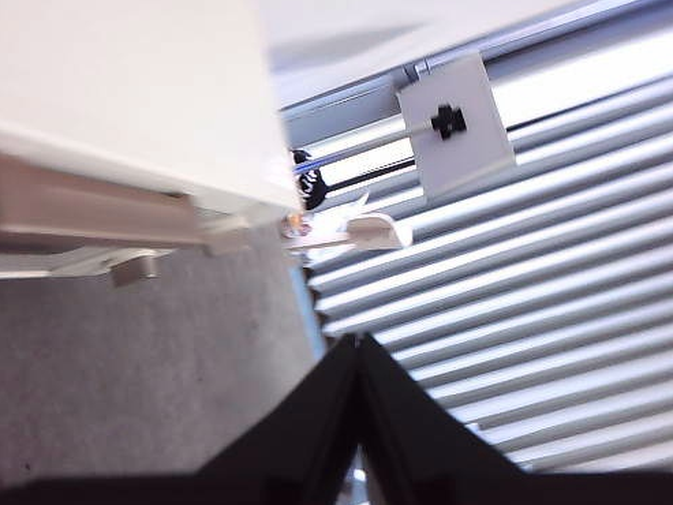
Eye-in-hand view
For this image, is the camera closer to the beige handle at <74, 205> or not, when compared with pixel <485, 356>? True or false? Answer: True.
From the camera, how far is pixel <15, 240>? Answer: 20.2 cm.
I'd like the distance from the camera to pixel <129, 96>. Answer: 24.9 cm.
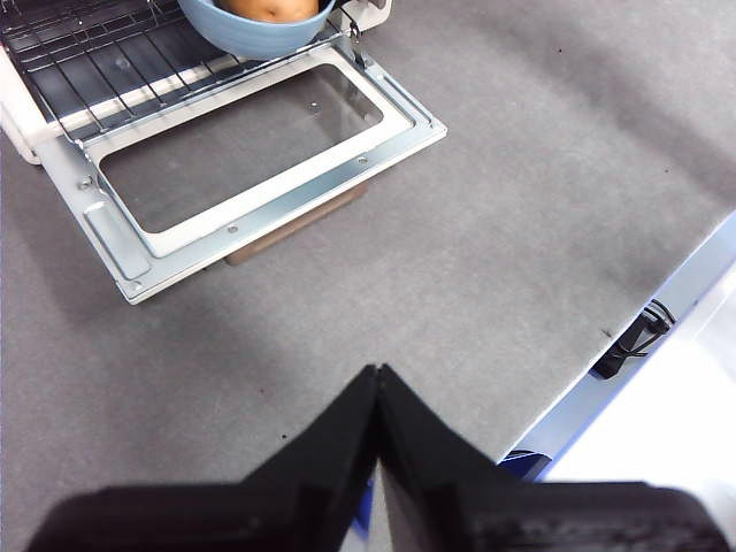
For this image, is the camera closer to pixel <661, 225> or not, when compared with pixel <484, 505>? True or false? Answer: False.
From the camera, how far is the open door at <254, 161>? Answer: 47.0 cm.
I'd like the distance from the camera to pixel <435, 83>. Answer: 54.4 cm.
